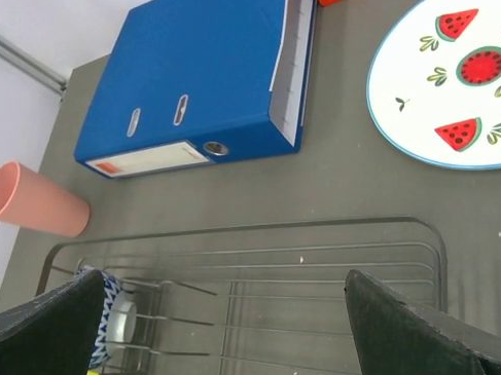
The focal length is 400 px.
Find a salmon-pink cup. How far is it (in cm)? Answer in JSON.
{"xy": [23, 197], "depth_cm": 53.3}
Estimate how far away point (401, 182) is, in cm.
36.9
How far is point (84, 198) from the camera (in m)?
0.66
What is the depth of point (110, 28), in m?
0.72
